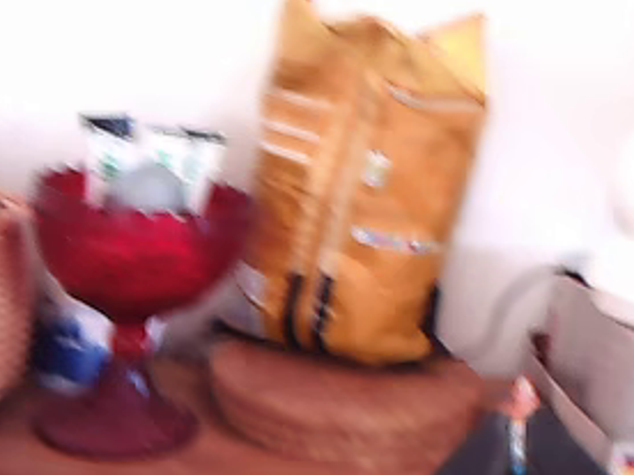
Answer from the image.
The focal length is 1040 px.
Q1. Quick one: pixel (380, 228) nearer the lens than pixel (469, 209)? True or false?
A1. True.

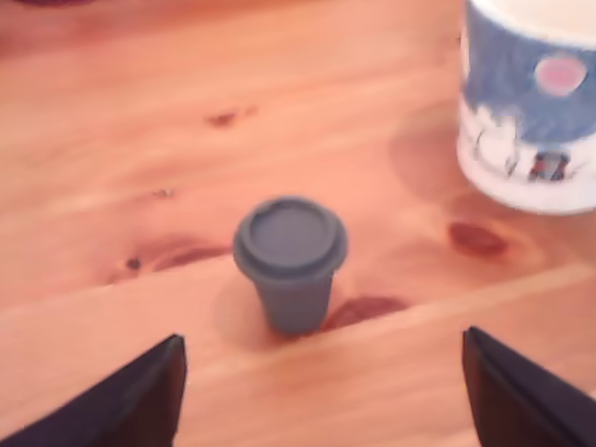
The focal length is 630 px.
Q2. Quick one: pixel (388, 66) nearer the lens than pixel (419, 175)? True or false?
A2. False.

